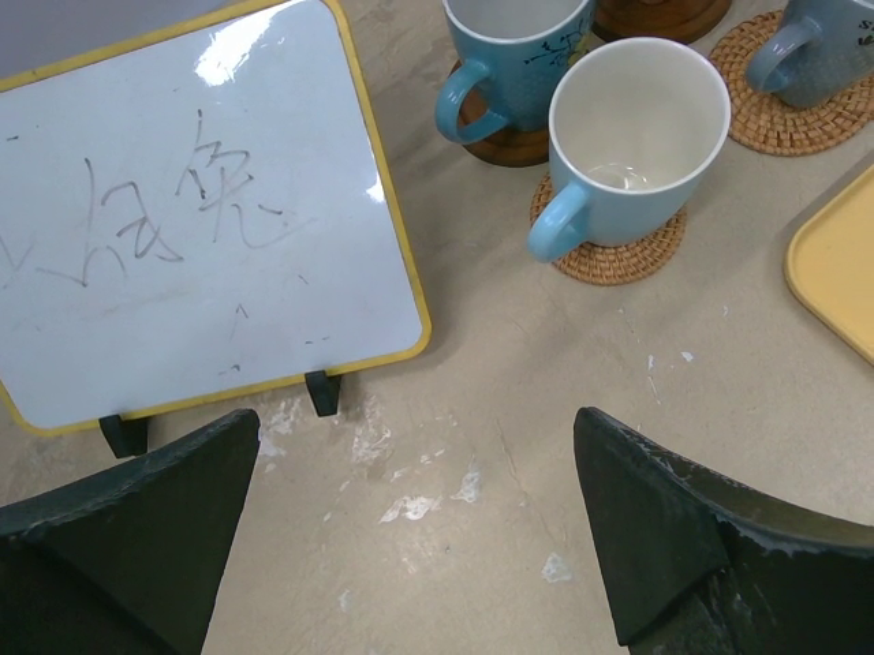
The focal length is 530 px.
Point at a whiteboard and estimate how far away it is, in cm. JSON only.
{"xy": [205, 246], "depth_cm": 31.7}
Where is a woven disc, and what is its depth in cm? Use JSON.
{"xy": [769, 126], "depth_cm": 34.3}
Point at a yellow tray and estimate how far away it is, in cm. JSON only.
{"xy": [829, 258], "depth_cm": 32.0}
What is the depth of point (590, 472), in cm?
13.3
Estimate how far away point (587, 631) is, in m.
0.30
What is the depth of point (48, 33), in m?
0.43
